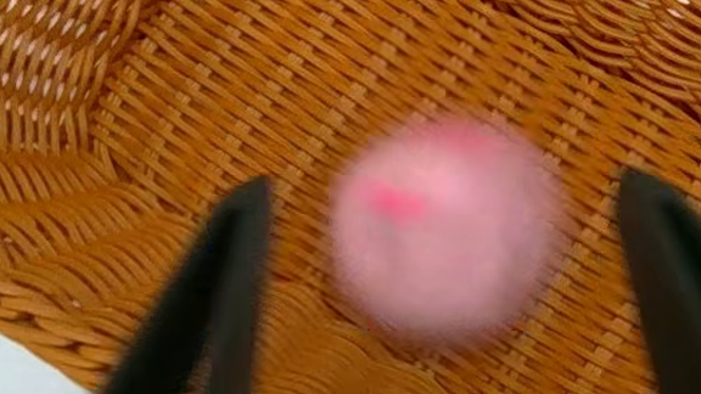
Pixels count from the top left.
### Straight-line distance, the spot at (x=559, y=136) to the basket floor at (x=239, y=62), in mm?
113 millimeters

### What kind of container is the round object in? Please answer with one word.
Basket

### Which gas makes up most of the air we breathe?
Nitrogen

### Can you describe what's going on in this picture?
A blurry, round, pale pink object with brighter pink patches is in a brown woven basket. Two dark gripper fingers reach in from the lower left and the right, on either side of it.

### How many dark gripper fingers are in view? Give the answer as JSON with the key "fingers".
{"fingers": 2}

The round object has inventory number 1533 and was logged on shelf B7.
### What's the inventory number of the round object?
Its inventory number is 1533.

